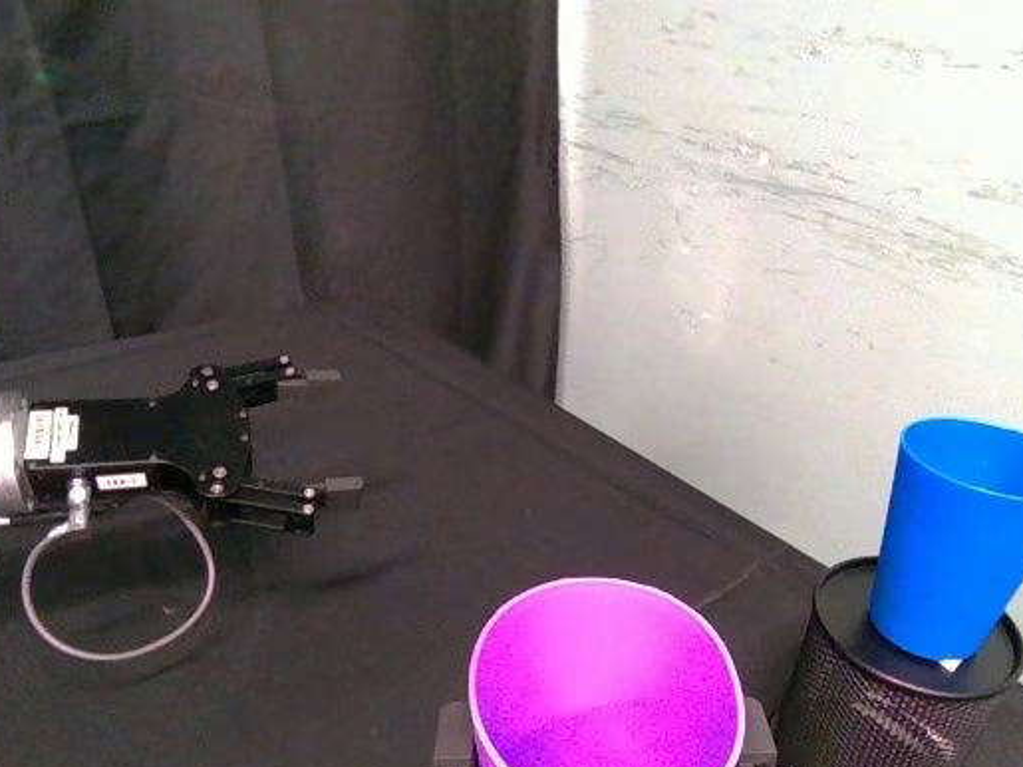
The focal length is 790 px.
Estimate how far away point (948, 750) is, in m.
0.312
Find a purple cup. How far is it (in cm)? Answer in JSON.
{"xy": [604, 684], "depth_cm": 17.3}
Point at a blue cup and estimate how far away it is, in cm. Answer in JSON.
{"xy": [984, 495], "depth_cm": 26.2}
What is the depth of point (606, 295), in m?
1.009
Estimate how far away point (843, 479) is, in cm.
80.2
